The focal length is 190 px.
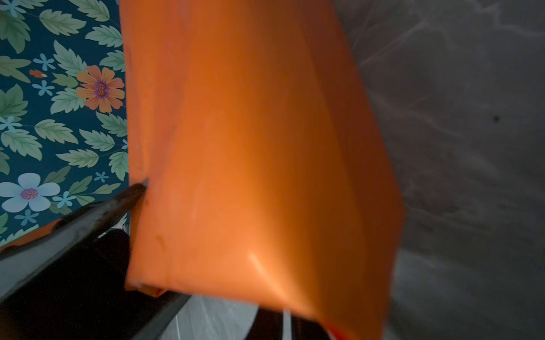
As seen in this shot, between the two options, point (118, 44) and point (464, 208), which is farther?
point (118, 44)

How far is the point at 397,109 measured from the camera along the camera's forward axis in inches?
3.45

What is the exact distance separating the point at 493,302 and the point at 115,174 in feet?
2.414

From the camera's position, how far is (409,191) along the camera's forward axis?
8.3 cm

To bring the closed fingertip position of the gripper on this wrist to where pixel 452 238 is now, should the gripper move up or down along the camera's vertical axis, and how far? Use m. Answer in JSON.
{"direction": "up", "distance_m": 0.023}

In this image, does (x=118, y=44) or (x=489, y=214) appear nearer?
(x=489, y=214)

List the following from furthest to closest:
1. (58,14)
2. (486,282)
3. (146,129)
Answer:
1. (58,14)
2. (146,129)
3. (486,282)

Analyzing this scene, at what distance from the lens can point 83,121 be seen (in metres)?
0.481

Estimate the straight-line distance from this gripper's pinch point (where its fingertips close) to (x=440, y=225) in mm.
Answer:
71

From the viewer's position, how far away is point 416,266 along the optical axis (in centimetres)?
8.0

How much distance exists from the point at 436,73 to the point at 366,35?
0.130 ft

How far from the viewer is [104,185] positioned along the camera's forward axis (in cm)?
53.4

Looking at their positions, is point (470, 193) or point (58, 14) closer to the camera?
point (470, 193)

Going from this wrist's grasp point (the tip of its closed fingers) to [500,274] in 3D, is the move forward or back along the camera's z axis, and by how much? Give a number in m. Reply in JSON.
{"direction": "back", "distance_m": 0.030}

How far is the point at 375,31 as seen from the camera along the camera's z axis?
0.314 ft

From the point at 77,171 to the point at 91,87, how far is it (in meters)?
0.207

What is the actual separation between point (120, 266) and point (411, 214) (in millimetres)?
179

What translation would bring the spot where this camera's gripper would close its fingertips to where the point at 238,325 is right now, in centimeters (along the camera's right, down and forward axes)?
(-3.9, 7.9, 6.9)

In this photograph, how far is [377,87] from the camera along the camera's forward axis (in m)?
0.094

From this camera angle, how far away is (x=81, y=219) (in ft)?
0.270

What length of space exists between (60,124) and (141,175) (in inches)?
23.51

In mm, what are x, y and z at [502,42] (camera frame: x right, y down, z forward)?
(76, -40, 66)

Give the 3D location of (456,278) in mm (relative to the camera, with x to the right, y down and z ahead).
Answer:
(64, 41, 72)

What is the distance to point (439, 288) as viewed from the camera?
0.075 m

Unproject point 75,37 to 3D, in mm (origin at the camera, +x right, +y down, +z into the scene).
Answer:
(-492, -277, 446)

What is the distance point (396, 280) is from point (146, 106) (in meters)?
0.135

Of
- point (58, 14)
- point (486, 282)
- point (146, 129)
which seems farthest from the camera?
point (58, 14)
